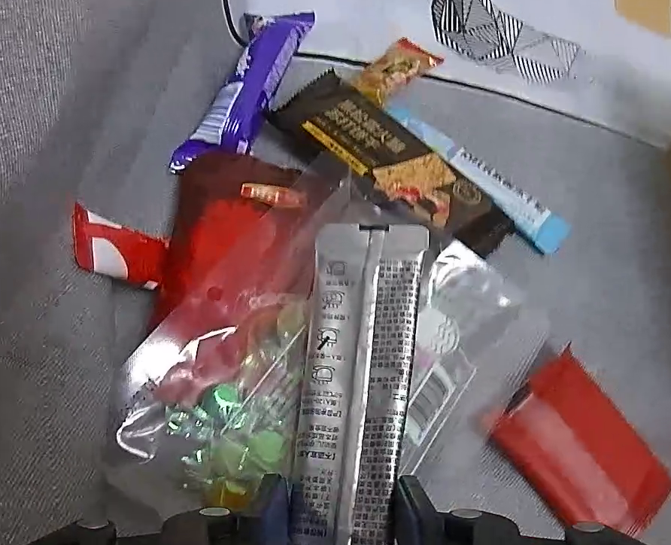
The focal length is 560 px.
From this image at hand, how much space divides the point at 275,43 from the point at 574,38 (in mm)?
231

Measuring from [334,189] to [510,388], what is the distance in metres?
0.107

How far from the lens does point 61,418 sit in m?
0.143

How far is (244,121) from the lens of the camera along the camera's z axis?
24.2cm

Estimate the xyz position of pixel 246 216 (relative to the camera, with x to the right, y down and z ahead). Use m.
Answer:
(-0.035, -0.022, 0.217)

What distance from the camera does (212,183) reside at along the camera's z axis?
0.752ft

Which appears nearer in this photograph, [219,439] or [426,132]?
[219,439]

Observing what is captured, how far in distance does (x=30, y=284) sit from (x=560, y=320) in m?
0.211

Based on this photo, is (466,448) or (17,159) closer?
(17,159)

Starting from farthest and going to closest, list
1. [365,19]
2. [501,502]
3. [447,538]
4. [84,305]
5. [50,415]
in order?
[365,19], [501,502], [84,305], [50,415], [447,538]

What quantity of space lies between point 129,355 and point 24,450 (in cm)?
7.3

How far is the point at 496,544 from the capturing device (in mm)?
83

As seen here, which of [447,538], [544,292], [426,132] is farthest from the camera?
[426,132]

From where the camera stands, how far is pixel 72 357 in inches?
6.11

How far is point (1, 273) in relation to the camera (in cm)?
11.5

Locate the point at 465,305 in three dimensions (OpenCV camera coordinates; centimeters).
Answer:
(5.3, 1.3, 22.6)

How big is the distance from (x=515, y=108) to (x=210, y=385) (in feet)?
0.787

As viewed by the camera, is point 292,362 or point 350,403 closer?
point 350,403

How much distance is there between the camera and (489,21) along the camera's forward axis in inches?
13.65

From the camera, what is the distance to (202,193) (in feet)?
0.740

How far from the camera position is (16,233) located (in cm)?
12.1

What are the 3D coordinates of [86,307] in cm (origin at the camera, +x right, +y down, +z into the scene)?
(-8.0, 0.9, 16.8)

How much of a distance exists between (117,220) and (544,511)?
0.646 feet
